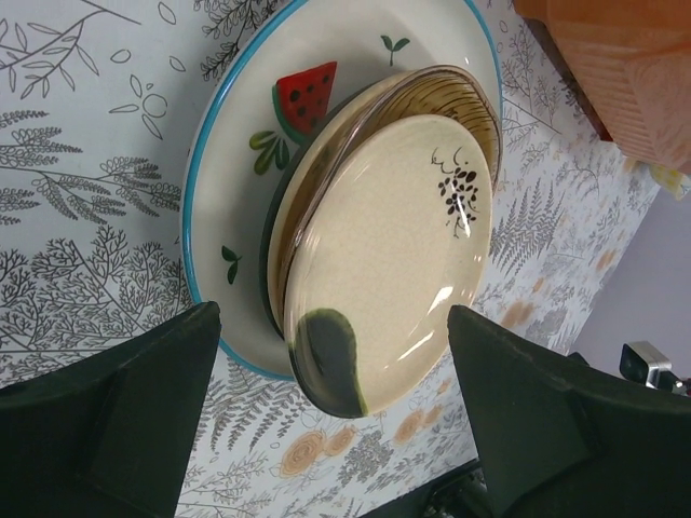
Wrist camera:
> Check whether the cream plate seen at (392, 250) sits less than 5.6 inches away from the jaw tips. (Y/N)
Y.
